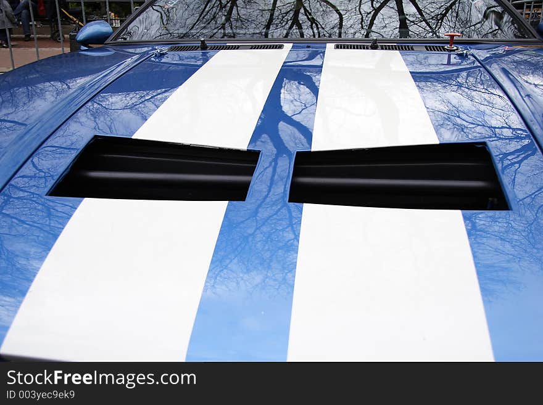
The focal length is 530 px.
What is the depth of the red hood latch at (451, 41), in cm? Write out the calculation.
Edge pixels: (452, 32), (452, 50)
Physical size ≈ 6.7 cm
Size in the image = 50 - 32 = 18 px
Depth = focal length * physical size / size in the image = 530 * 6.7 / 18 = 197.3 cm
